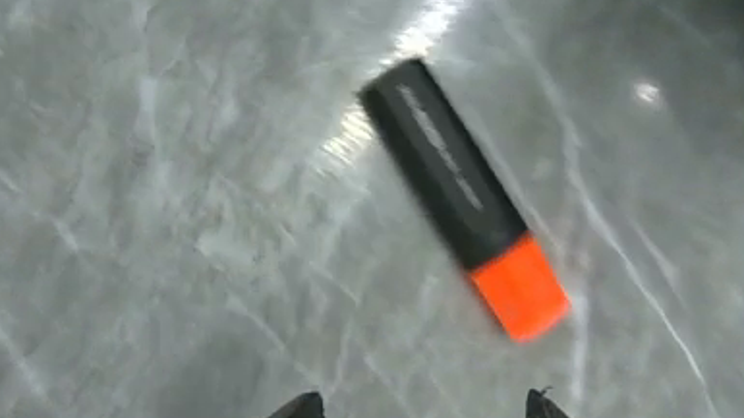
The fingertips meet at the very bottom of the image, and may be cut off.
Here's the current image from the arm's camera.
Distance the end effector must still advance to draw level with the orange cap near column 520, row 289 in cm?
About 10.4 cm
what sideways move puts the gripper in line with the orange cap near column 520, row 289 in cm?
3.1 cm right
